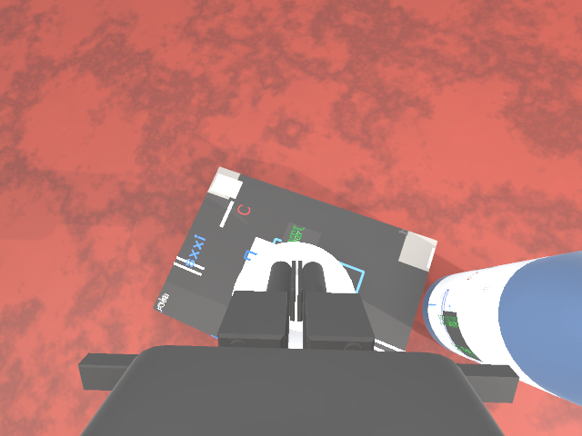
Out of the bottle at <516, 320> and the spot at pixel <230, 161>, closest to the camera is the bottle at <516, 320>.
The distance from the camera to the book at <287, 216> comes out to 263 millimeters.
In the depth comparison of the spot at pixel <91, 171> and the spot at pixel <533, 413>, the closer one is the spot at pixel <533, 413>.
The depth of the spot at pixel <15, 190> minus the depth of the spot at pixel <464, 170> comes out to 46 millimeters.
